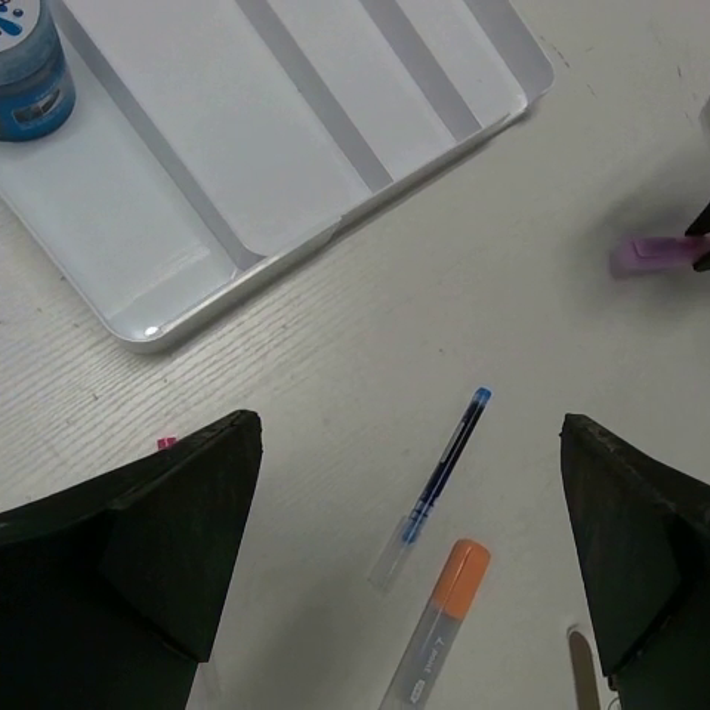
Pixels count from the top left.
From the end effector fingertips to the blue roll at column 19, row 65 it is 262mm.
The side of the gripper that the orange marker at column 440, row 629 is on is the right.
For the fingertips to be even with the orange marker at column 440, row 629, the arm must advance 17mm.
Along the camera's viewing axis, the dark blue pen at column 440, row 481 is 371mm out.
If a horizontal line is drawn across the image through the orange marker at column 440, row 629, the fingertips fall above it.
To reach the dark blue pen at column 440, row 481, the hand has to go right.
